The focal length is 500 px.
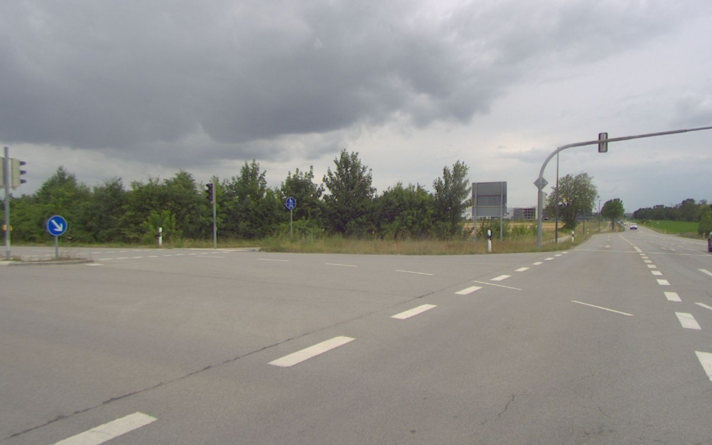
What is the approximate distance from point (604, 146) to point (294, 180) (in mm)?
19594

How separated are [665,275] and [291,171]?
25490 millimetres

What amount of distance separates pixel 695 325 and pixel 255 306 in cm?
657

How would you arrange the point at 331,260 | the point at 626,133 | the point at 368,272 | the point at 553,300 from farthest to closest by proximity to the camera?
the point at 626,133
the point at 331,260
the point at 368,272
the point at 553,300

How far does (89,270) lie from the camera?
12921 mm

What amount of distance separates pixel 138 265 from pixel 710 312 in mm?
13430

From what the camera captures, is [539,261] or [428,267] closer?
[428,267]

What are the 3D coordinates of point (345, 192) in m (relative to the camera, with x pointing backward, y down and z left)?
(-36.38, -2.09, 0.76)

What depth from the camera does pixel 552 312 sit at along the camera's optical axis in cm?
801

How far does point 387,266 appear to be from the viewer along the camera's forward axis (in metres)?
15.3

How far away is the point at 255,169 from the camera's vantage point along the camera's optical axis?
33722 millimetres

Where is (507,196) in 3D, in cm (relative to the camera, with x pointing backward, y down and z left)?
(-2948, -149, -892)

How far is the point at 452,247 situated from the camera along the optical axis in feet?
81.4

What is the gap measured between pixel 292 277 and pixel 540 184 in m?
20.4

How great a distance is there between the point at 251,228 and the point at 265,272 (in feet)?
63.7

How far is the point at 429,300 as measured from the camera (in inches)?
355

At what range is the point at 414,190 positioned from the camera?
122 feet

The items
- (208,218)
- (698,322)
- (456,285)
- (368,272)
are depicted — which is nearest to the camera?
(698,322)

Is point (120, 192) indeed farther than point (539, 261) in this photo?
Yes

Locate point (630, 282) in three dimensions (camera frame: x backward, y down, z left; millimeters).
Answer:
(-12486, 1432, -6866)

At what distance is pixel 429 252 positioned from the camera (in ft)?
74.5

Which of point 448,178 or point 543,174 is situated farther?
point 448,178

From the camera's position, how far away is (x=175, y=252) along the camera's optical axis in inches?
845
